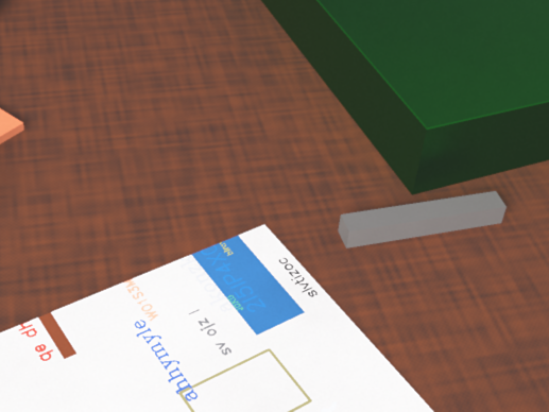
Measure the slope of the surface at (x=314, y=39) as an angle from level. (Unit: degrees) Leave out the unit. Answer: 90
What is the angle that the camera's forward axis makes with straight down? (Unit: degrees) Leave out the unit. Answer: 47
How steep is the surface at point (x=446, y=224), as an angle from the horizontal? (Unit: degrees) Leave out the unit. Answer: 90
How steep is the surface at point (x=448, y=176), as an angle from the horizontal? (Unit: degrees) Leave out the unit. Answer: 90
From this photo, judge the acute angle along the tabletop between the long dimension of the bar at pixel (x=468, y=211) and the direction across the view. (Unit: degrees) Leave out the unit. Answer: 16
